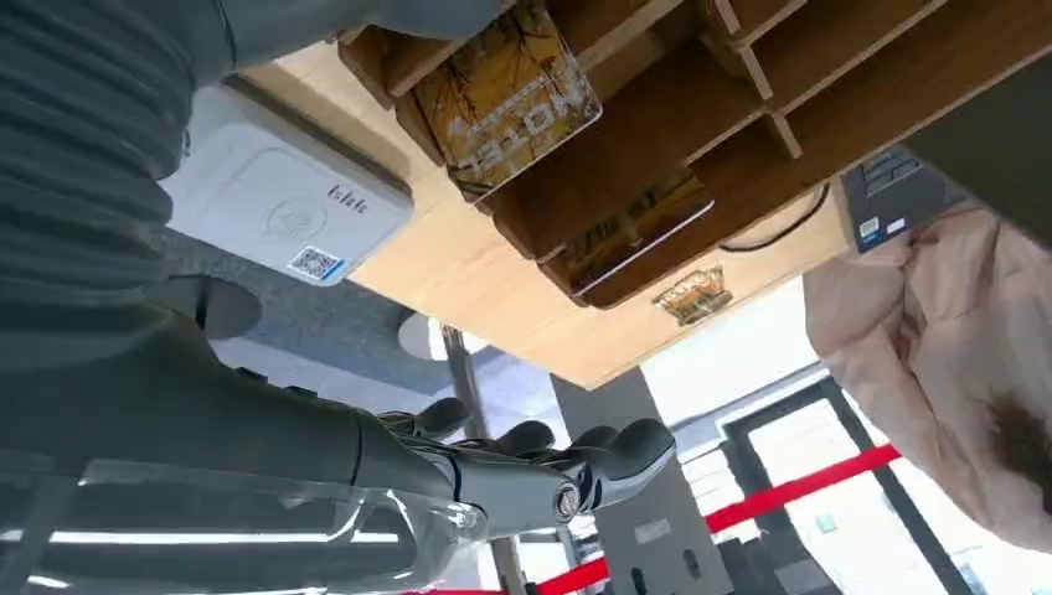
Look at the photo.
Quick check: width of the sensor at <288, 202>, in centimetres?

10.6 cm.

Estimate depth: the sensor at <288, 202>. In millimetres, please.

275 mm.

